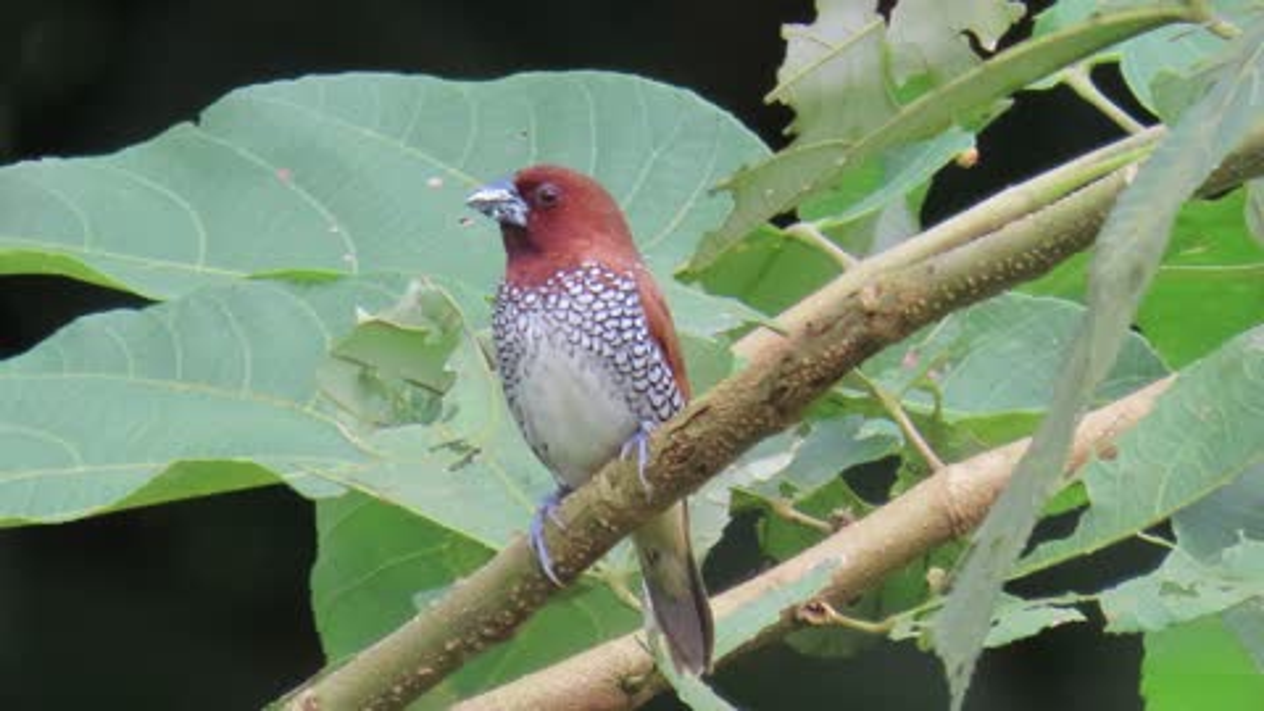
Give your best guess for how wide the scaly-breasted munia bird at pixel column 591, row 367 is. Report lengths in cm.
3.6 cm
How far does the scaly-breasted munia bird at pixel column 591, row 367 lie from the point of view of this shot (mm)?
831 mm
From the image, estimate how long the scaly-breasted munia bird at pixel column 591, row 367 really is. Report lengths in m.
0.107 m
